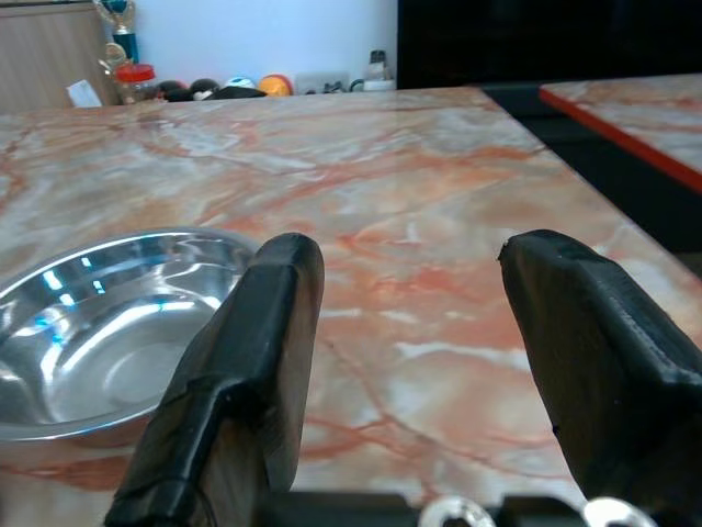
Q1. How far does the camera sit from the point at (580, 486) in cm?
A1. About 7.1 cm.

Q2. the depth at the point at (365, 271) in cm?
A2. About 31.0 cm.

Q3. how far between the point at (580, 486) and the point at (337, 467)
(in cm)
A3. About 13.4 cm.

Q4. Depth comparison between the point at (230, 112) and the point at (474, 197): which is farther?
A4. The point at (230, 112).

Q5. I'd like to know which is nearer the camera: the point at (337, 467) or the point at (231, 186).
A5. The point at (337, 467).

